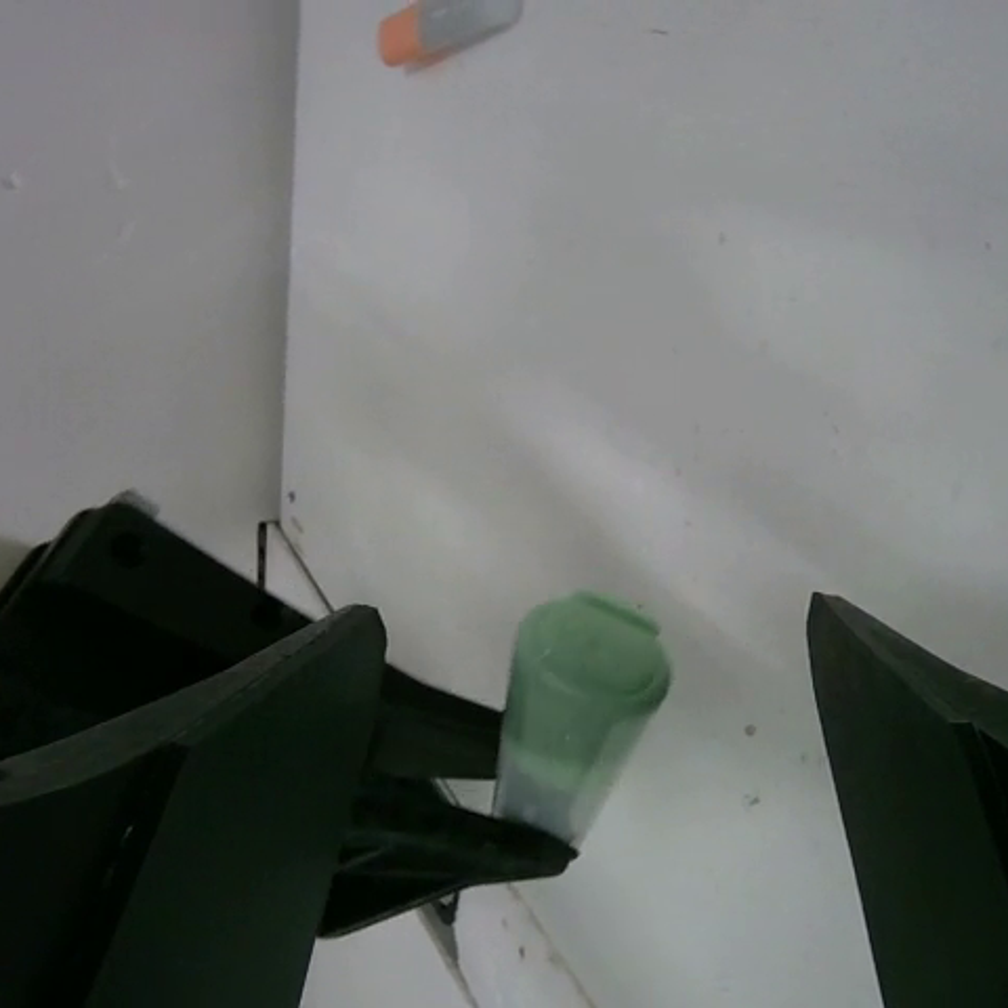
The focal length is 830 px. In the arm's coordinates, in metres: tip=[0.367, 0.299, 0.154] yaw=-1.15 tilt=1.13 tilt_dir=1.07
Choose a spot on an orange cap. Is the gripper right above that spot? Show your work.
Orange cap: at (397, 32)
Spot straight below the gripper: (966, 557)
Offset right in the picture ~ -0.287 m
Offset up in the picture ~ 0.241 m
Picture right, in the arm's axes = (cos(yaw), sin(yaw)) = (cos(-1.15), sin(-1.15)) = (0.408, -0.913)
Picture up, in the arm's axes = (-sin(yaw), cos(yaw)) = (0.913, 0.408)
Move = offset right * picture right + offset up * picture up = -0.287 * (0.408, -0.913) + 0.241 * (0.913, 0.408) = (0.103, 0.360) m
Target = tip + move = (0.367, 0.299) + (0.103, 0.360) = (0.470, 0.659) m
Length of the move = sqrt(0.103**2 + 0.360**2) = 0.374 m
Lined up (within 0.02 m)? 0.374 >= 0.02, so no
